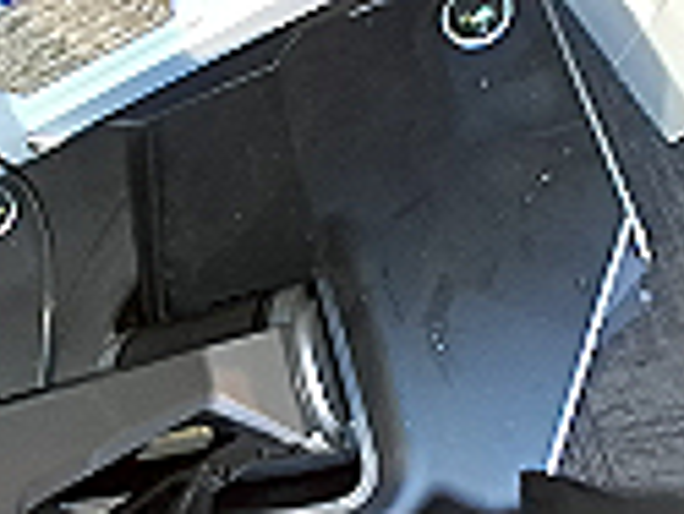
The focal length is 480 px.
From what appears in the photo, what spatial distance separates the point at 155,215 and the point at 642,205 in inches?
22.89

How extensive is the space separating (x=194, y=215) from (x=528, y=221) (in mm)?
321

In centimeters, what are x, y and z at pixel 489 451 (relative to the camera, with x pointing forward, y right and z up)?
(37.1, 11.0, -14.6)

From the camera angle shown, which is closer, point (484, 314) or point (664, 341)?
point (484, 314)

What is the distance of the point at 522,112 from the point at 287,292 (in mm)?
237

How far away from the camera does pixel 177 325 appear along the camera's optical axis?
1.229ft

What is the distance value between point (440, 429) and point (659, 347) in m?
0.375

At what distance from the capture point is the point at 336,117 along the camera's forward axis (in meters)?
0.442

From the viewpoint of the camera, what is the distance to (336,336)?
37.6cm

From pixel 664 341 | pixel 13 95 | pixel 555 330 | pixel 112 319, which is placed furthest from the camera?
pixel 13 95

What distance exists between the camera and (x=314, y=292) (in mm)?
387

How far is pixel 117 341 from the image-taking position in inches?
15.04

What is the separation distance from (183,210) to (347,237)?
19.9cm

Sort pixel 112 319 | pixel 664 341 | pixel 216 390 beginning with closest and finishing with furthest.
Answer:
1. pixel 216 390
2. pixel 112 319
3. pixel 664 341

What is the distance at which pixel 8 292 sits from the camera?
507 mm

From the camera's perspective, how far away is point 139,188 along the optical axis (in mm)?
502

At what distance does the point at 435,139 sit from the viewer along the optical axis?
41.5 cm

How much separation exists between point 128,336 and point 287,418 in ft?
0.557

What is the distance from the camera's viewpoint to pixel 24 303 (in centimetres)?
49.9

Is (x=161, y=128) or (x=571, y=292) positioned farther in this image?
(x=161, y=128)

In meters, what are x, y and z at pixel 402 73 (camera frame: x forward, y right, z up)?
(0.431, 0.052, 0.162)

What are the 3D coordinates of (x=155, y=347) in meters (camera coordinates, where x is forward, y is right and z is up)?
(0.361, -0.146, -0.071)

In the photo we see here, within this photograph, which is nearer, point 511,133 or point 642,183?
point 511,133
